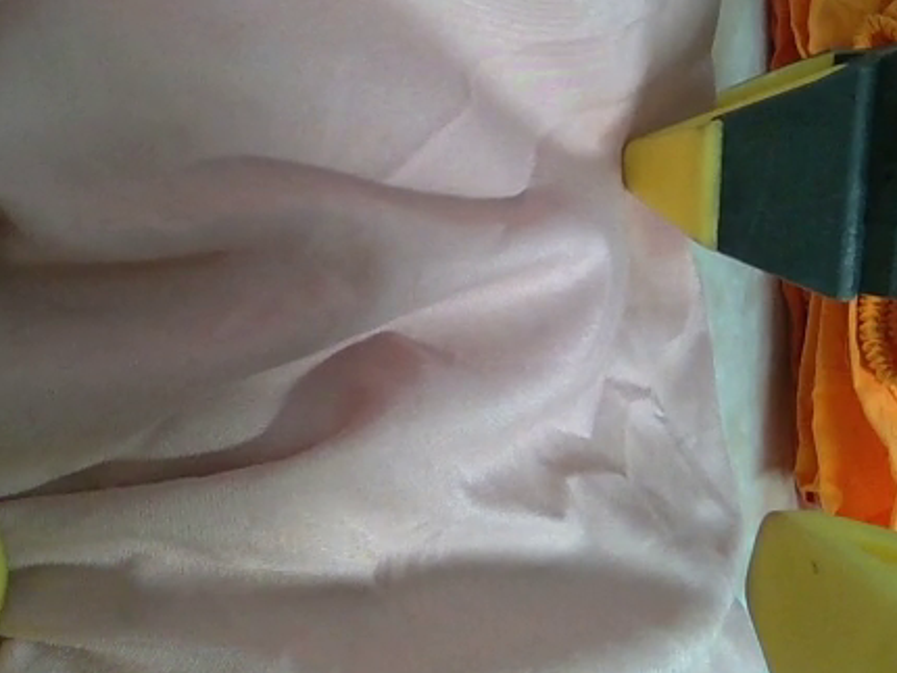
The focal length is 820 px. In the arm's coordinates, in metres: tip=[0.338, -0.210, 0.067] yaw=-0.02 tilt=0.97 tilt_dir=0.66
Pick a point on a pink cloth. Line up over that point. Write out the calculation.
Pink cloth: pixel (182, 90)
Going straight down, the gripper lands at: (220, 510)
Error right in the image ≈ -0.005 m
Error up in the image ≈ 0.058 m
Image right, in the arm's axes = (cos(yaw), sin(yaw)) = (cos(-0.02), sin(-0.02)) = (1.000, -0.020)
Image up, in the arm's axes = (-sin(yaw), cos(yaw)) = (0.020, 1.000)
Move = error right * image right + error up * image up = -0.005 * (1.000, -0.020) + 0.058 * (0.020, 1.000) = (-0.004, 0.058) m
New position = tip + move = (0.338, -0.210) + (-0.004, 0.058) = (0.334, -0.152) m
Distance to move = sqrt((-0.004)^2 + 0.058^2) = 0.058 m
Lined up before the move (within 0.02 m)? 0.058 >= 0.02, so no
